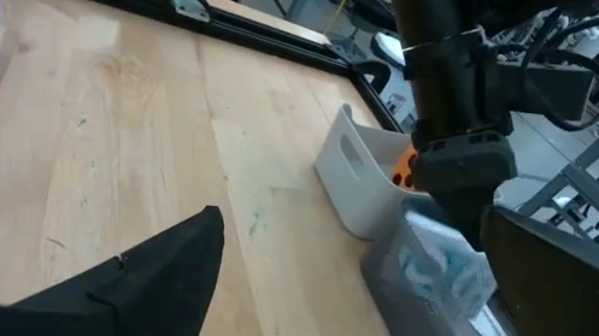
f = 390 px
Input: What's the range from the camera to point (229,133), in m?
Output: approximately 0.440 m
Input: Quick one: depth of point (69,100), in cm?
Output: approximately 36.4 cm
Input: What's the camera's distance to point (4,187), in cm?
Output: approximately 27.7 cm
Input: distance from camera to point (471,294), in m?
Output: approximately 0.288 m
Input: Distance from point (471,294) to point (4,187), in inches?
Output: approximately 13.5 in
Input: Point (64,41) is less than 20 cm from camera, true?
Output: no
